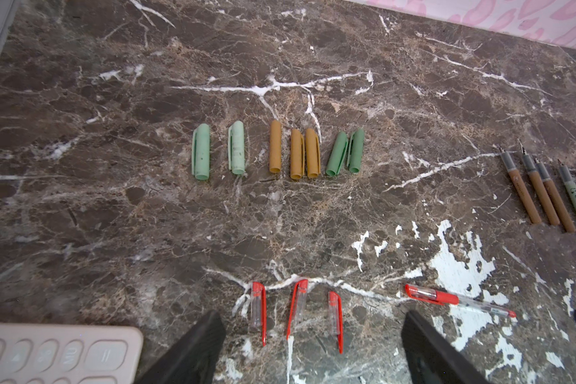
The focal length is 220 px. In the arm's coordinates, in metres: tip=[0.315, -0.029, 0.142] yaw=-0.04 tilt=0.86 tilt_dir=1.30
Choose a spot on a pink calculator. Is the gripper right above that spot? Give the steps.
Pink calculator: pixel (68, 355)
Spot straight below the gripper: (276, 301)
Gap right in the picture ≈ -0.146 m
Gap up in the picture ≈ -0.030 m
Picture right, in the arm's axes = (cos(yaw), sin(yaw)) = (cos(-0.04), sin(-0.04)) = (0.999, -0.040)
Picture up, in the arm's axes = (-sin(yaw), cos(yaw)) = (0.040, 0.999)
Move = gap right * picture right + gap up * picture up = -0.146 * (0.999, -0.040) + (-0.030) * (0.040, 0.999) = (-0.147, -0.024) m
Target = tip + move = (0.315, -0.029) + (-0.147, -0.024) = (0.168, -0.053) m
Distance to move = sqrt((-0.147)^2 + (-0.024)^2) = 0.149 m
Lined up (within 0.02 m)? 0.149 >= 0.02, so no
